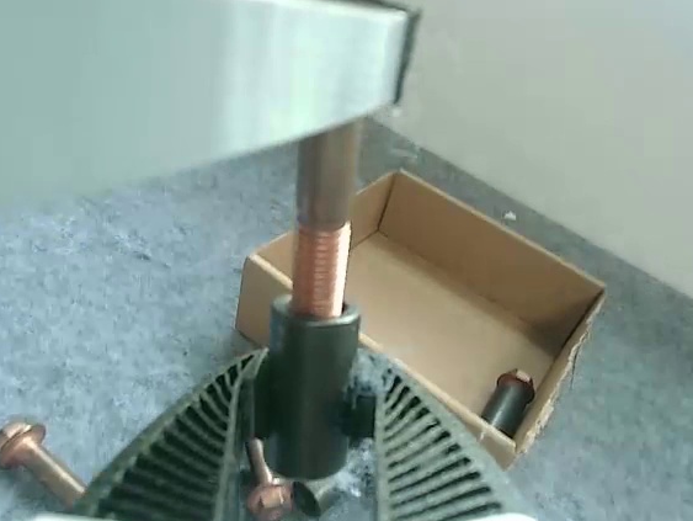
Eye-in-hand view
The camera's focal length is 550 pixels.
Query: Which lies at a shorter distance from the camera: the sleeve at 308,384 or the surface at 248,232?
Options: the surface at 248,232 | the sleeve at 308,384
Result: the sleeve at 308,384
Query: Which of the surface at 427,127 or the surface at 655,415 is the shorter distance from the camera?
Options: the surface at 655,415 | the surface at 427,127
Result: the surface at 655,415
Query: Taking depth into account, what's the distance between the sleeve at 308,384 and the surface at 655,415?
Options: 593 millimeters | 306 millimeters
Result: 306 millimeters
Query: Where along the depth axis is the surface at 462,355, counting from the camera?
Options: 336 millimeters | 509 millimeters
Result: 336 millimeters
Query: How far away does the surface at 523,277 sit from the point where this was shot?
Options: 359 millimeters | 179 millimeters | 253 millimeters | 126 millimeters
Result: 359 millimeters
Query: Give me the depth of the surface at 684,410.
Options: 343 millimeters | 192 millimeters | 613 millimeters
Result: 343 millimeters
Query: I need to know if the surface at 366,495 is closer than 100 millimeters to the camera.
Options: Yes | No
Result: No
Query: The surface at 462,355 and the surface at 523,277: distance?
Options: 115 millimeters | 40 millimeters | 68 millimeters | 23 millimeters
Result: 68 millimeters
